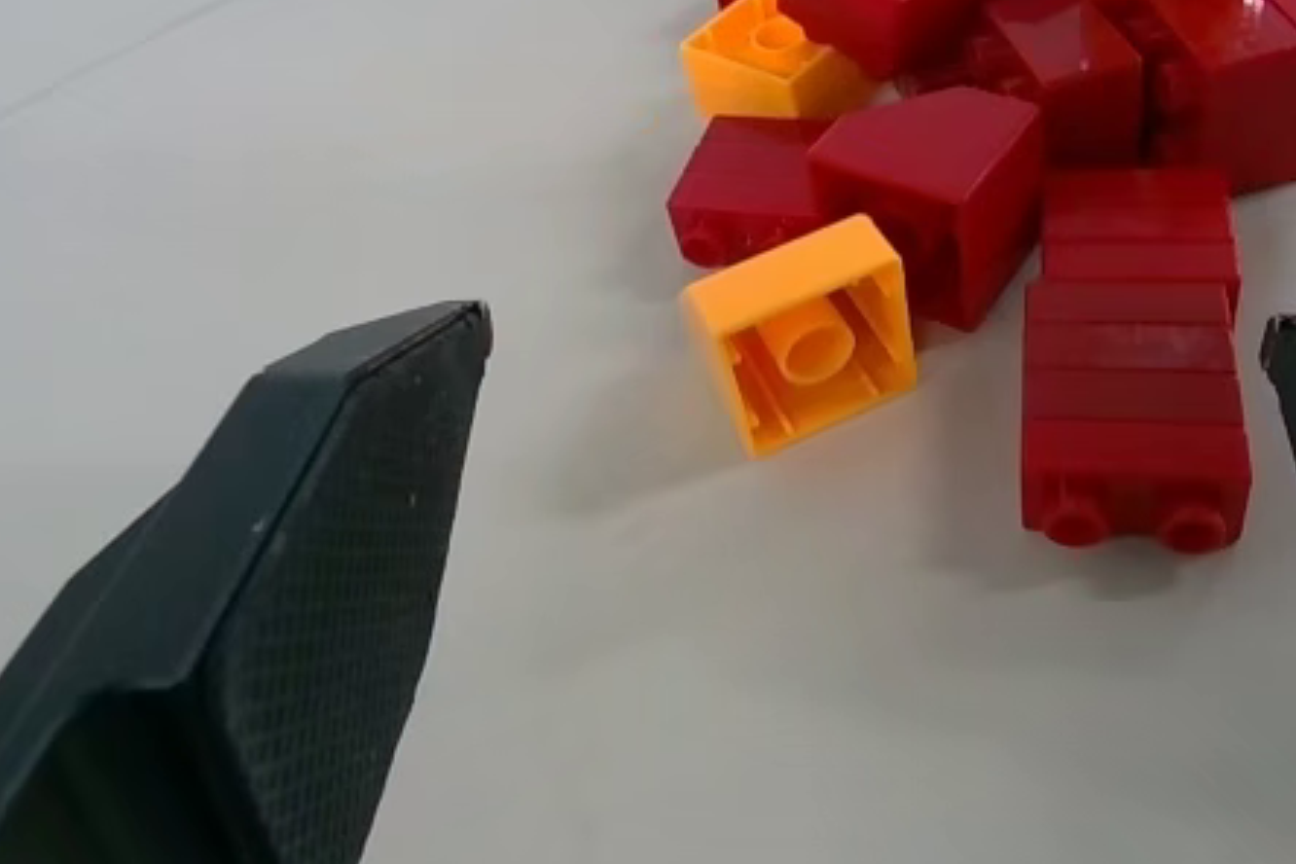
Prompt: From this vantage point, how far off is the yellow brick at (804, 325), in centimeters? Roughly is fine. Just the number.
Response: 17

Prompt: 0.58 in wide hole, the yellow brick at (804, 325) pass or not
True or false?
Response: false

